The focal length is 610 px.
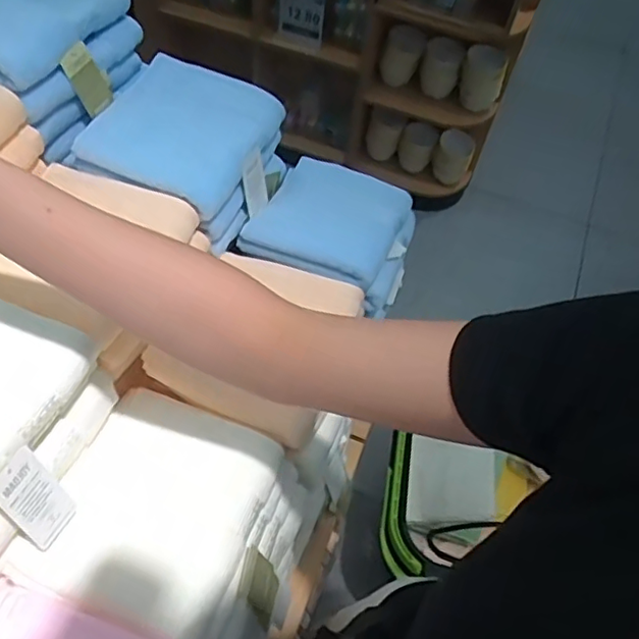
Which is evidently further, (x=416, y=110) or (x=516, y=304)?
(x=516, y=304)

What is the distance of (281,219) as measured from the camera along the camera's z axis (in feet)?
2.30

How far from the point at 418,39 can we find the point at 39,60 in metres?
1.36

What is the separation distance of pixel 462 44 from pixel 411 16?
0.617 feet

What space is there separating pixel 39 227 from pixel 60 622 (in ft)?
0.94

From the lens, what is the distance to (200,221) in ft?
2.03

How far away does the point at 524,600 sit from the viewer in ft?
1.01

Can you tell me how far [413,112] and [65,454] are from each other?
5.293 feet

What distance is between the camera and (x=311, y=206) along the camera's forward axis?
2.318 feet

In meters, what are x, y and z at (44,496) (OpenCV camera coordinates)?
(-0.202, 0.130, 0.451)

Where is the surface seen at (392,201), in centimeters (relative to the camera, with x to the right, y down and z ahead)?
(9.0, -14.5, 75.2)

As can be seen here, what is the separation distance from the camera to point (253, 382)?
1.345ft

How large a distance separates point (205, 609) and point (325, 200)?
0.44m

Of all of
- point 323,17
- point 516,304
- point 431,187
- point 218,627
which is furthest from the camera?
point 516,304

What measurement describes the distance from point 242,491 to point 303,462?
0.374 feet

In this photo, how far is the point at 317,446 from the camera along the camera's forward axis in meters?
0.62

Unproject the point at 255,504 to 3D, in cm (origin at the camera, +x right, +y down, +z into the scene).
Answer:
(-5.4, 15.6, 52.4)

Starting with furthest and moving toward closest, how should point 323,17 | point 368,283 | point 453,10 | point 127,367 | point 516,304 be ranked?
point 516,304 > point 323,17 > point 453,10 > point 368,283 > point 127,367

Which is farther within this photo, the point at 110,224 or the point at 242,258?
the point at 242,258

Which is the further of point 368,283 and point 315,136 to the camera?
point 315,136

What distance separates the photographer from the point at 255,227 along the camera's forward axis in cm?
70.0

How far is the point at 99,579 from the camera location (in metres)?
0.46

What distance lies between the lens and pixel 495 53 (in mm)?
1729
